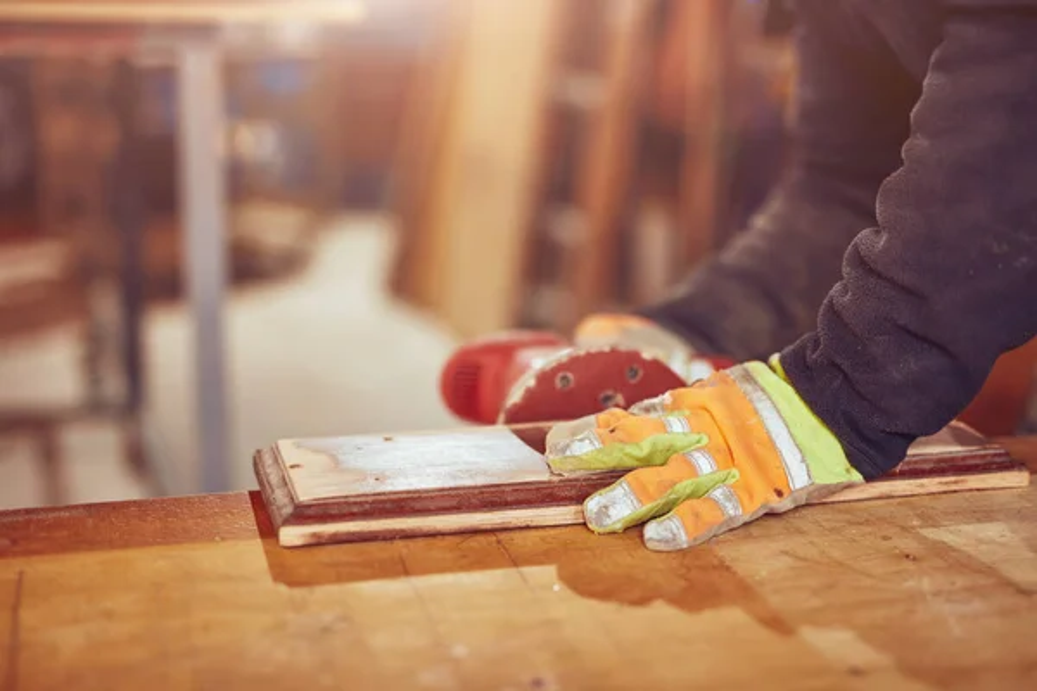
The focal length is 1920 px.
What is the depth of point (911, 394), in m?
1.381
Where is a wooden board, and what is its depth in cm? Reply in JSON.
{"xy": [519, 482], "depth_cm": 142.5}
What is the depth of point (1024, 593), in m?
1.325
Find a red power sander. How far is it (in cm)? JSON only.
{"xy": [553, 379], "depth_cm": 157.7}
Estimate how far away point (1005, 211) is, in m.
1.356
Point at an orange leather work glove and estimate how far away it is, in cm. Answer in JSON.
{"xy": [702, 456], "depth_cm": 140.0}
